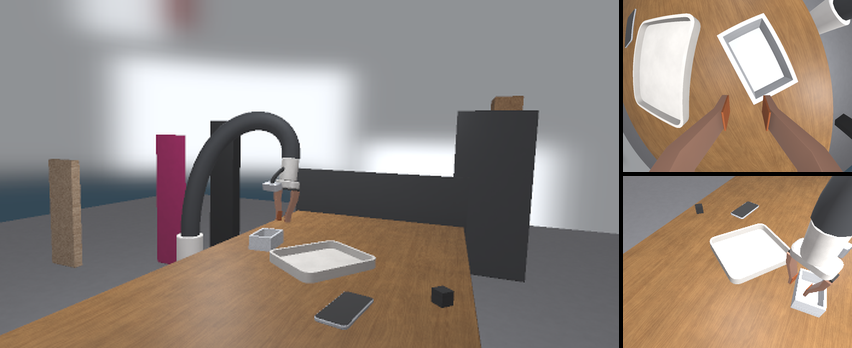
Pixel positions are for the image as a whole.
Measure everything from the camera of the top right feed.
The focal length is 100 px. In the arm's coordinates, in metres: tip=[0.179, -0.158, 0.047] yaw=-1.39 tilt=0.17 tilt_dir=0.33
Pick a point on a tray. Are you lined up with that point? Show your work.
Tray: at (758, 58)
Going straight down, the gripper lands at: (747, 88)
Offset right in the picture: about 0.020 m
Offset up in the picture: about 0.057 m
Picture right, in the arm's axes = (cos(yaw), sin(yaw)) = (cos(-1.39), sin(-1.39)) = (0.180, -0.984)
Picture up, in the arm's axes = (-sin(yaw), cos(yaw)) = (0.984, 0.180)
Move = offset right * picture right + offset up * picture up = 0.020 * (0.180, -0.984) + 0.057 * (0.984, 0.180) = (0.060, -0.009) m
Target = tip + move = (0.179, -0.158) + (0.060, -0.009) = (0.239, -0.167) m
Distance to move = sqrt(0.060^2 + (-0.009)^2) = 0.061 m
Lined up (within 0.02 m)? 0.061 >= 0.02, so no
